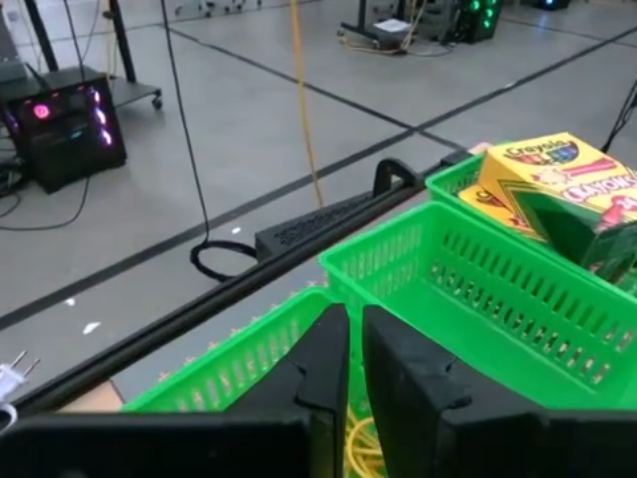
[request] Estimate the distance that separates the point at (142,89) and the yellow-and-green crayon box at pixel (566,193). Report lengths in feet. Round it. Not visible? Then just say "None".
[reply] Approx. 10 feet.
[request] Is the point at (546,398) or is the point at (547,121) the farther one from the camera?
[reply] The point at (547,121).
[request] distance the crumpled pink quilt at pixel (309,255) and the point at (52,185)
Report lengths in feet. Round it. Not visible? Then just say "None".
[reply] None
